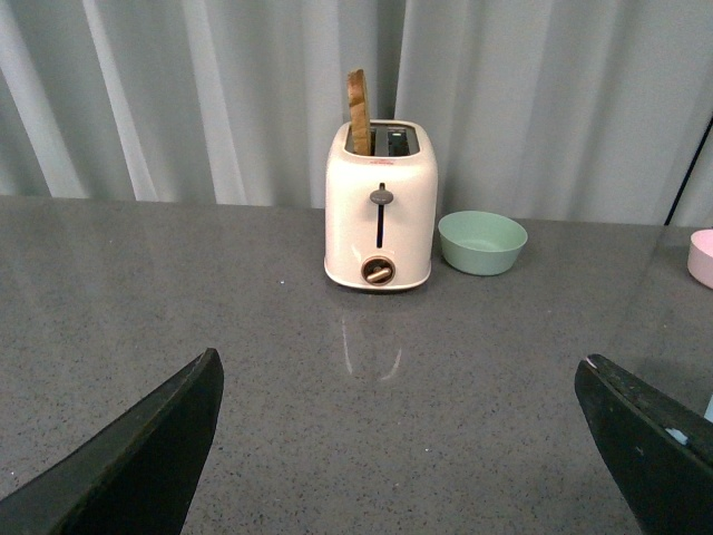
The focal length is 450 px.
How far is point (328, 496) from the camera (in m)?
0.33
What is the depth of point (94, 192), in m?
0.80
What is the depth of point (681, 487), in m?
0.07
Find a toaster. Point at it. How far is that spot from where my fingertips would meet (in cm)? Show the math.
Where the fingertips would meet: at (395, 367), depth ≈ 10.2 cm
Toaster: at (380, 195), depth ≈ 45.9 cm
Ahead = object depth - fingertip depth = 45.9 - 10.2 = 35.7 cm
Right of the fingertips ≈ 1.6 cm
Down from the fingertips ≈ -10.2 cm
Distance = √(ahead² + right² + down²) = √(35.7² + 1.6² + (-10.2)²) = 37.2 cm
